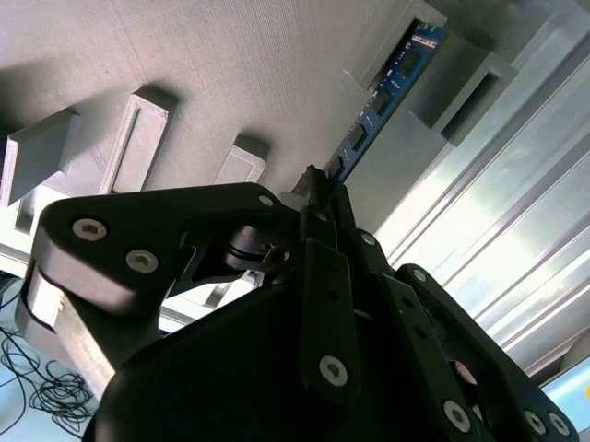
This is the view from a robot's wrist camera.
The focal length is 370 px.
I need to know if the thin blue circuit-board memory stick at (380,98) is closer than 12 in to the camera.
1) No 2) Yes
2
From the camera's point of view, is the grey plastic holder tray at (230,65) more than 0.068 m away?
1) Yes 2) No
1
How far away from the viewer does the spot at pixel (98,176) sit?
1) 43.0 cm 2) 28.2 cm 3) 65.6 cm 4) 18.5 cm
4
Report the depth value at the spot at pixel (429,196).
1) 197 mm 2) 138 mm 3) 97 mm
1
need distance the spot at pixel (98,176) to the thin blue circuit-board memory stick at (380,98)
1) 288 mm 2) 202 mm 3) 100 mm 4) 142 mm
4
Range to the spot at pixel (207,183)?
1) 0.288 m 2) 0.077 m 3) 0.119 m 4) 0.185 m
4
